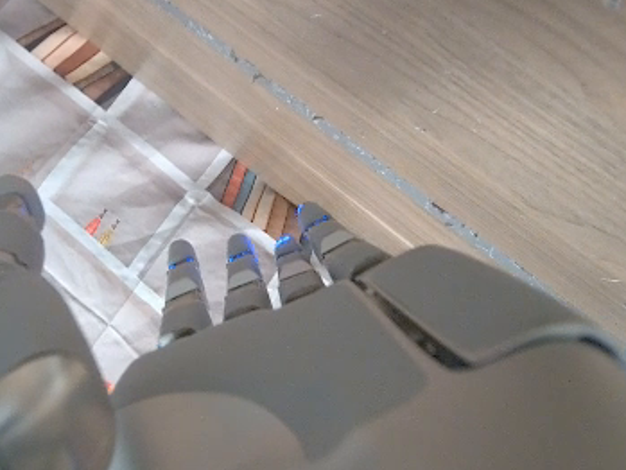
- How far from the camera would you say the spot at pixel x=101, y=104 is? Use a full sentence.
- Along the camera's viewing axis, the spot at pixel x=101, y=104 is 549 millimetres out.
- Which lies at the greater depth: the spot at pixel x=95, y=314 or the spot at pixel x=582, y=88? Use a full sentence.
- Of the two, the spot at pixel x=95, y=314 and the spot at pixel x=582, y=88, the farther is the spot at pixel x=95, y=314.
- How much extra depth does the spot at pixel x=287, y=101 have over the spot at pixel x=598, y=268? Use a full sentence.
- The difference in camera distance, the spot at pixel x=287, y=101 minus the spot at pixel x=598, y=268, is 54 millimetres.
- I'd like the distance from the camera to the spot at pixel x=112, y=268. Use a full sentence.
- From the viewpoint of this photo, the spot at pixel x=112, y=268 is 516 millimetres away.
